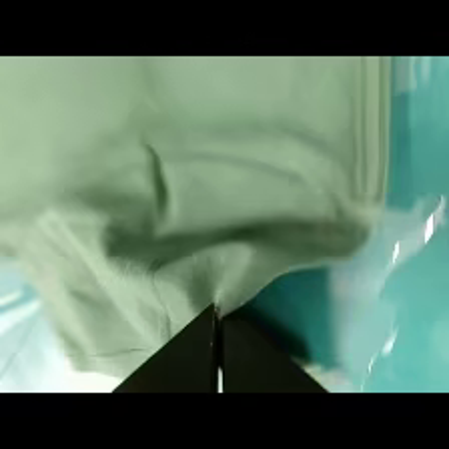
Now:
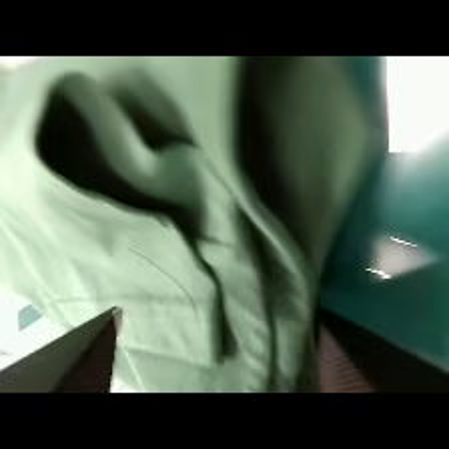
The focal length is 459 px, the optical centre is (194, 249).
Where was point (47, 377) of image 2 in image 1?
on the gripper
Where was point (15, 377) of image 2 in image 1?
on the gripper
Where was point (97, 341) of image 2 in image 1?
on the gripper
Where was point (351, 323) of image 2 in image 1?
on the gripper
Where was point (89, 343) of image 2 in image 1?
on the gripper
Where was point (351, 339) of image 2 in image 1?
on the gripper
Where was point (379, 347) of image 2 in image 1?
on the gripper
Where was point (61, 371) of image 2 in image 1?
on the gripper
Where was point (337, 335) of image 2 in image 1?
on the gripper
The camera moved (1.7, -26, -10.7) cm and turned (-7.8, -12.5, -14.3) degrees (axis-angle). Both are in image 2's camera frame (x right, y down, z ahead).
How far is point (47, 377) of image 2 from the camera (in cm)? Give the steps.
In image 1: it moves with the camera, so can't triangulate
Estimated depth ≈ 11.0 cm
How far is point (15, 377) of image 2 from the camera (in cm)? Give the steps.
In image 1: it moves with the camera, so can't triangulate
Estimated depth ≈ 10.9 cm
